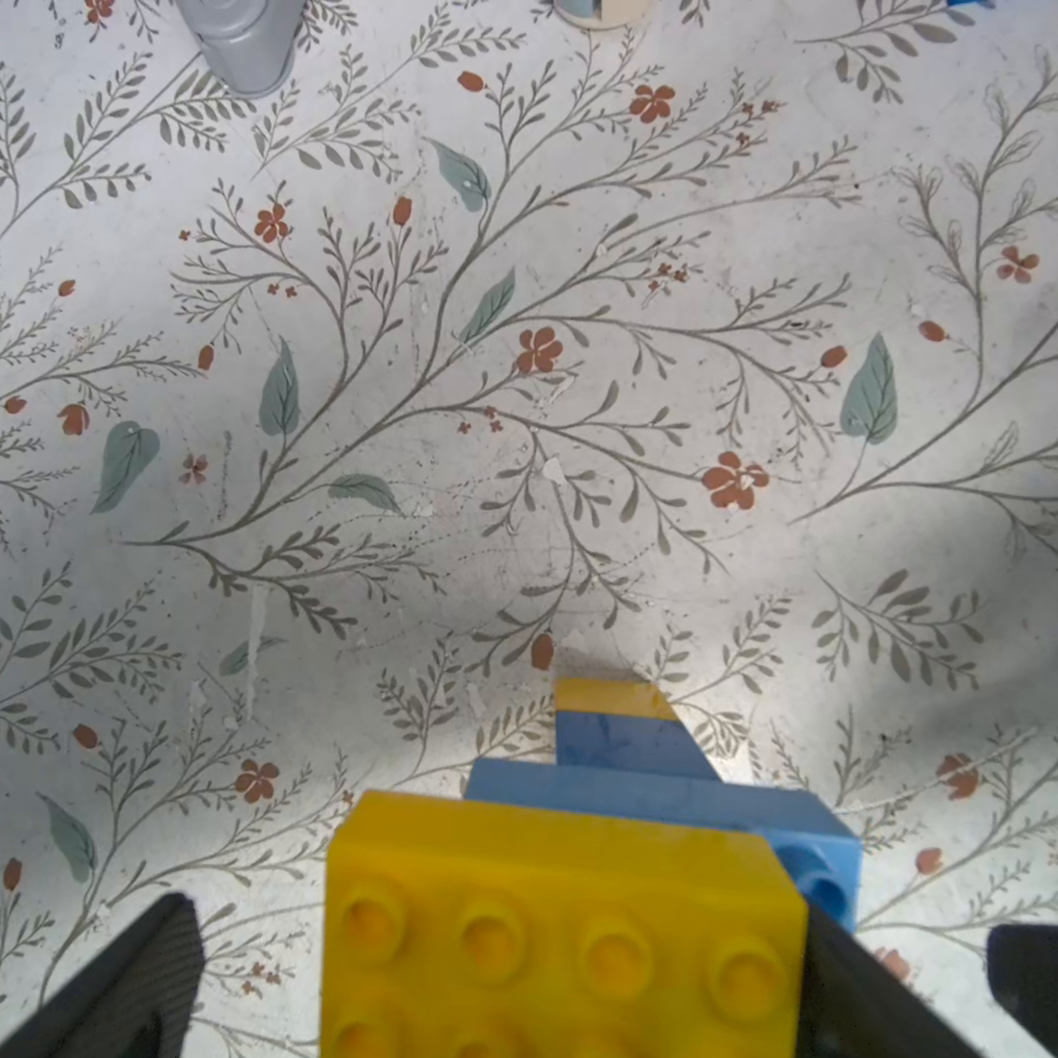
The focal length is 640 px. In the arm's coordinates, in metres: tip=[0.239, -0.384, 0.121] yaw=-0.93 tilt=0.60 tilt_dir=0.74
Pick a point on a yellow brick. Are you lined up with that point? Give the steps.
Yellow brick: at (550, 990)
Spot straight below the gripper: (477, 923)
Offset right in the picture ≈ 0.010 m
Offset up in the picture ≈ -0.001 m
Picture right, in the arm's axes = (cos(yaw), sin(yaw)) = (cos(-0.93), sin(-0.93)) = (0.598, -0.802)
Picture up, in the arm's axes = (-sin(yaw), cos(yaw)) = (0.802, 0.598)
Move = offset right × picture right + offset up × picture up = 0.010 × (0.598, -0.802) + (-0.001) × (0.802, 0.598) = (0.005, -0.009) m
New position = tip + move = (0.239, -0.384) + (0.005, -0.009) = (0.244, -0.393) m
Length of the move = √(0.005² + (-0.009)²) = 0.010 m
Lined up (within 0.02 m)? 0.010 < 0.02, so yes
